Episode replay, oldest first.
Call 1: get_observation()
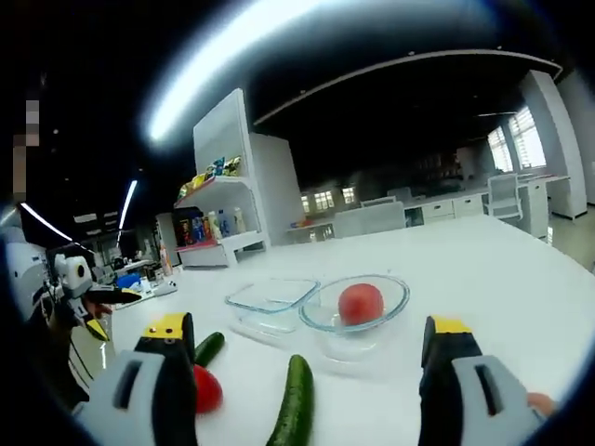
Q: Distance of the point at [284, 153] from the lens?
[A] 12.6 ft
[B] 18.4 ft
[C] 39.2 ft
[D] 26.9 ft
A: [A] 12.6 ft
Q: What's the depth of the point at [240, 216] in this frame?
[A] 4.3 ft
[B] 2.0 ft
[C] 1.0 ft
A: [A] 4.3 ft
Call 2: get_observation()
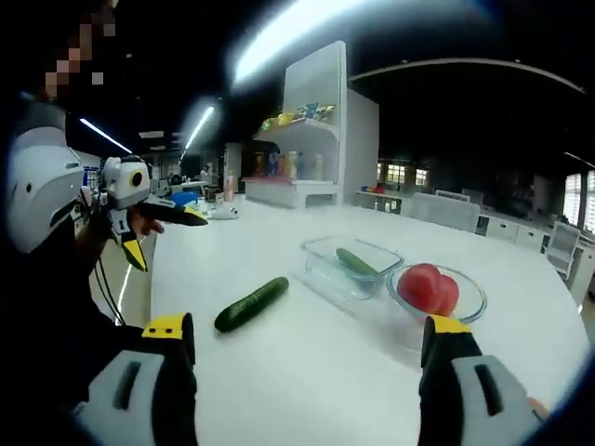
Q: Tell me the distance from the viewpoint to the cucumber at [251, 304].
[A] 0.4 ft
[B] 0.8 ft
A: [B] 0.8 ft
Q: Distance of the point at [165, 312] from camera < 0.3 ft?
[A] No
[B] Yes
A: [A] No
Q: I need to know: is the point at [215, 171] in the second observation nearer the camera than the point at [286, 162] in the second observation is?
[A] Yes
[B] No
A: [B] No
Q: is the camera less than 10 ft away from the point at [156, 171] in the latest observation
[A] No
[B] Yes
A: [A] No
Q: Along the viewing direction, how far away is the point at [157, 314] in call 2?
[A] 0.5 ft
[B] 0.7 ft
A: [B] 0.7 ft
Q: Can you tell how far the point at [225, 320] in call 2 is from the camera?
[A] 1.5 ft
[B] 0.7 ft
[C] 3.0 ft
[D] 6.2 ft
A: [B] 0.7 ft
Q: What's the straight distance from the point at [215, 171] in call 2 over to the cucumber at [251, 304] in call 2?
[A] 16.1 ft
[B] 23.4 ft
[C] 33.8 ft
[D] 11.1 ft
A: [B] 23.4 ft
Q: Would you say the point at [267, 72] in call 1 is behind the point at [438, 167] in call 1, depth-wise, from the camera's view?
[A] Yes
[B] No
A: [B] No
